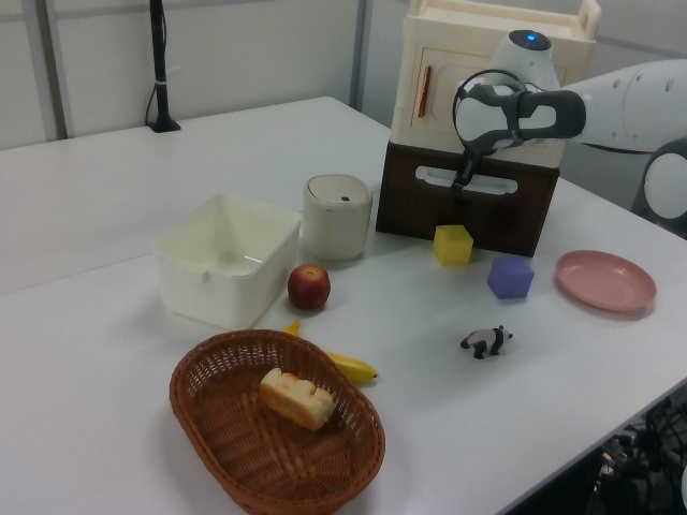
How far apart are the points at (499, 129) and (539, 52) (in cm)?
16.3
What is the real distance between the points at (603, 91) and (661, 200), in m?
0.199
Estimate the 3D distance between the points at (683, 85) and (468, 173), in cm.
51.3
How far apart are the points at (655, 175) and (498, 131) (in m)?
0.301
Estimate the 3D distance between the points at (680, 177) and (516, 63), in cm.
43.5
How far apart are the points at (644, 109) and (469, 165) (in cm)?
46.7
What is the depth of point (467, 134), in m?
1.006
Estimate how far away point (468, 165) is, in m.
1.212
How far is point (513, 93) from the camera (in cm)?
99.1
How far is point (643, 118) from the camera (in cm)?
76.4
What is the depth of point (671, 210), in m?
0.672
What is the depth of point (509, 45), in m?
1.021
